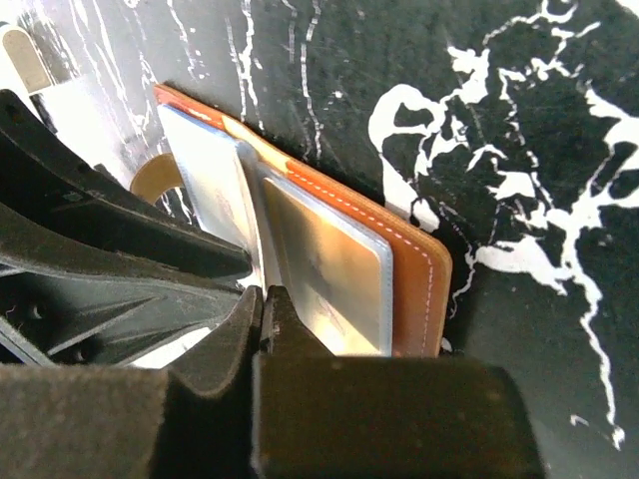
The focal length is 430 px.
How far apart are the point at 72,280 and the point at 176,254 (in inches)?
1.86

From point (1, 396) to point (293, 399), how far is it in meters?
0.022

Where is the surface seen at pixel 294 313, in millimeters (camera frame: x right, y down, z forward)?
(-7, 19, 113)

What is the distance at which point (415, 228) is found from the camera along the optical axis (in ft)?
0.336

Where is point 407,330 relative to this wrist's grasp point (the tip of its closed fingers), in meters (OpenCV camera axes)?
(0.043, 0.006, -0.028)

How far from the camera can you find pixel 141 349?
0.559 ft

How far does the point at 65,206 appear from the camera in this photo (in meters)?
0.169

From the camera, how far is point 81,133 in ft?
1.447

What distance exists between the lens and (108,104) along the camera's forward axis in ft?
0.935

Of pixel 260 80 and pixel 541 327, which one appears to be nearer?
pixel 541 327

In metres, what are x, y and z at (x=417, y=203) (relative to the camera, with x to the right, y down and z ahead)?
(0.023, -0.009, 0.105)

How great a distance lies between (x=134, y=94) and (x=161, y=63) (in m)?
0.061

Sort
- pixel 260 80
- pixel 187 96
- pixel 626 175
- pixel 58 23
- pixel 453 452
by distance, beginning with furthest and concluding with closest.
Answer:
pixel 58 23
pixel 187 96
pixel 260 80
pixel 626 175
pixel 453 452

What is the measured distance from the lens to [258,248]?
0.565 ft

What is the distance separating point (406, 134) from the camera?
0.096 m

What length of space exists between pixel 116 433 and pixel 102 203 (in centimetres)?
16.4

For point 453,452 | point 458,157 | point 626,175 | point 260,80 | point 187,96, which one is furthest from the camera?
point 187,96

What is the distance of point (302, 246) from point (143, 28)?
0.114 metres

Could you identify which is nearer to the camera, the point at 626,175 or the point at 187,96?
the point at 626,175

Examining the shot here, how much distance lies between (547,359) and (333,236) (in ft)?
0.198

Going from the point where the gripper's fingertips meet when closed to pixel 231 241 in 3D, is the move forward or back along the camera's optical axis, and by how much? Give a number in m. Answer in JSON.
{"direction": "forward", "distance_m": 0.055}

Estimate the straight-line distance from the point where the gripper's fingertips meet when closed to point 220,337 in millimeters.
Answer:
55

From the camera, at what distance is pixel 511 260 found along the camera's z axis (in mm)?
93

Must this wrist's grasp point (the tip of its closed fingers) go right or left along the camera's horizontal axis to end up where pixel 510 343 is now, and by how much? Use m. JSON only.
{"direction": "right", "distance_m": 0.064}

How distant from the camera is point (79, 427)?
0.095 ft

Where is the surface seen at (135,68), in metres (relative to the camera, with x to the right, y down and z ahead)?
(-0.090, -0.084, 0.205)

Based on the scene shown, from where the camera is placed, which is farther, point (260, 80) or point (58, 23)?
point (58, 23)
